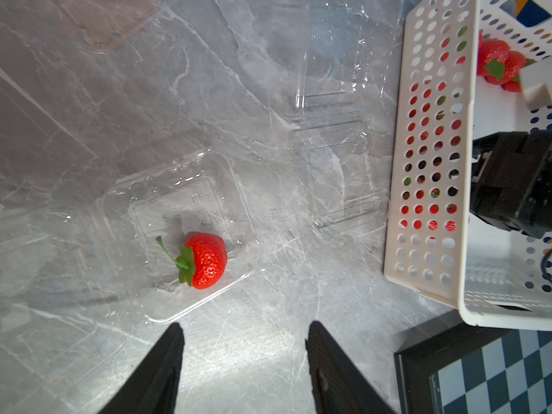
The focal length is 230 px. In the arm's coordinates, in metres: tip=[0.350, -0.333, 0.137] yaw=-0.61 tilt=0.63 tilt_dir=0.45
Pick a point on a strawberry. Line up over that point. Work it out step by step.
Strawberry: at (200, 263)
Spot straight below the gripper: (211, 283)
Gap right in the image ≈ -0.009 m
Gap up in the image ≈ 0.015 m
Image right, in the arm's axes = (cos(yaw), sin(yaw)) = (cos(-0.61), sin(-0.61)) = (0.820, -0.573)
Image up, in the arm's axes = (-sin(yaw), cos(yaw)) = (0.573, 0.820)
Move = gap right * image right + gap up * image up = -0.009 * (0.820, -0.573) + 0.015 * (0.573, 0.820) = (0.001, 0.017) m
New position = tip + move = (0.350, -0.333) + (0.001, 0.017) = (0.351, -0.316) m
Length of the move = sqrt(0.001^2 + 0.017^2) = 0.017 m
Lined up to begin with (within 0.02 m)? 0.017 < 0.02, so yes
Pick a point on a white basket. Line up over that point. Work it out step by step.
White basket: at (425, 252)
Spot straight below the gripper: (211, 283)
Gap right in the image ≈ 0.203 m
Gap up in the image ≈ 0.015 m
Image right, in the arm's axes = (cos(yaw), sin(yaw)) = (cos(-0.61), sin(-0.61)) = (0.820, -0.573)
Image up, in the arm's axes = (-sin(yaw), cos(yaw)) = (0.573, 0.820)
Move = gap right * image right + gap up * image up = 0.203 * (0.820, -0.573) + 0.015 * (0.573, 0.820) = (0.175, -0.104) m
New position = tip + move = (0.350, -0.333) + (0.175, -0.104) = (0.525, -0.437) m
Length of the move = sqrt(0.175^2 + (-0.104)^2) = 0.204 m
Lined up to begin with (within 0.02 m)? 0.204 >= 0.02, so no
